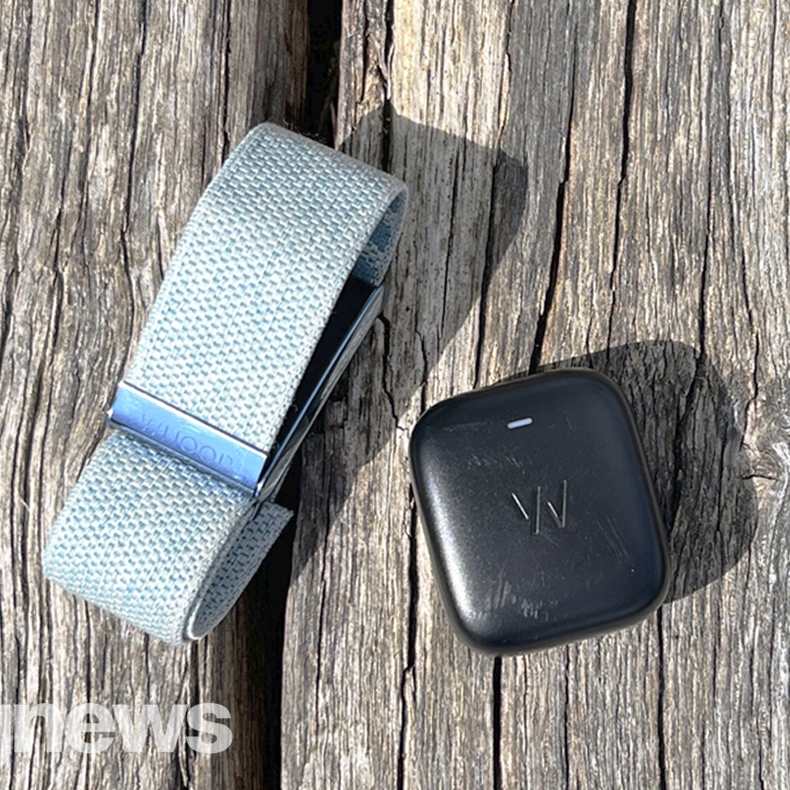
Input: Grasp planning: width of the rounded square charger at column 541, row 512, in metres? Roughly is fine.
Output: 0.04 m
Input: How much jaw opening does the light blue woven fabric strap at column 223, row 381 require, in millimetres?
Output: 25 mm
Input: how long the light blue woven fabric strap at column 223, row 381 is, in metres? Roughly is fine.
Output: 0.08 m
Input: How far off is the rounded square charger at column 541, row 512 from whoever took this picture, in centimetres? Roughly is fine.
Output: 22 cm
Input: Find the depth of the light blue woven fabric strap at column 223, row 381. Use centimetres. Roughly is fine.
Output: 21 cm
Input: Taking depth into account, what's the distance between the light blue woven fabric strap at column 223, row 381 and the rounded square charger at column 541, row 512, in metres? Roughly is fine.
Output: 0.05 m
